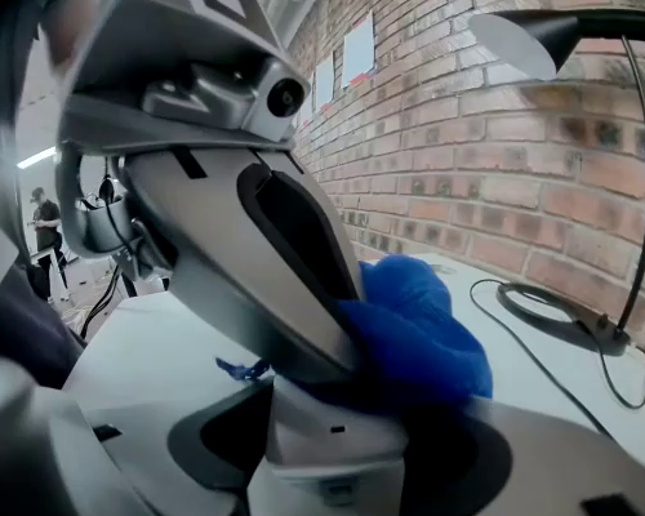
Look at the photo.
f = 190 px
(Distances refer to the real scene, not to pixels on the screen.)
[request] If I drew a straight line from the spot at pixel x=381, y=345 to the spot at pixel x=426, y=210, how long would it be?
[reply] That's roughly 47.8 centimeters.
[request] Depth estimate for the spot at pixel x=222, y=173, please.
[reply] Around 7.0 centimeters.
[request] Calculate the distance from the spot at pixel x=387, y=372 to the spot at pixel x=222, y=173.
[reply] Estimated: 9.4 centimeters.
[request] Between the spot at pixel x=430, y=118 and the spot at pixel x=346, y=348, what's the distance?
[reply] Around 56.1 centimeters, point to point.
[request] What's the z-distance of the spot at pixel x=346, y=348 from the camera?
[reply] It's roughly 7.3 centimeters from the lens.
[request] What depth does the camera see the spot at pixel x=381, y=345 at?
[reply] Its depth is about 6.1 centimeters.
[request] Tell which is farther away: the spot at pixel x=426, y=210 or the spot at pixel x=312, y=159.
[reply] The spot at pixel x=312, y=159 lies farther out.
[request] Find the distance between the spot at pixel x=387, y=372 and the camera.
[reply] 5.6 centimeters, roughly.
